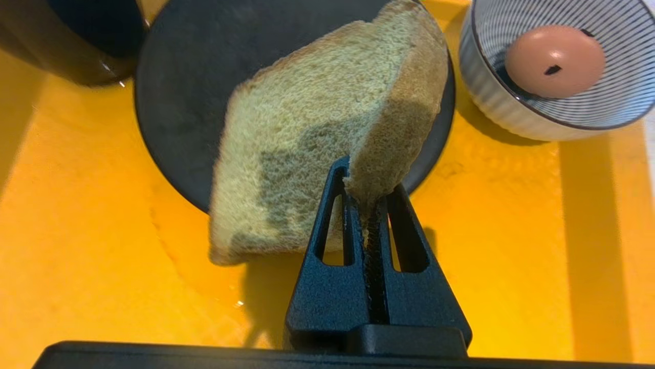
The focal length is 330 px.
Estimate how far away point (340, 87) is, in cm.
13.2
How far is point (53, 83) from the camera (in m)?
0.208
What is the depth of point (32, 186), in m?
0.193
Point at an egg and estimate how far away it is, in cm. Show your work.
Location: (555, 62)
Edges: (555, 25), (555, 98)
Size in the image = 98 - 25 = 73 px
Actual size ≈ 4.4 cm
Distance from the camera = focal length × actual size / size in the image = 330 × 4.4 / 73 = 19.9 cm
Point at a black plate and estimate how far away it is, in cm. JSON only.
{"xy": [179, 102], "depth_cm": 19.8}
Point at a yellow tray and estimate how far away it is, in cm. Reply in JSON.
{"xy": [77, 230], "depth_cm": 19.0}
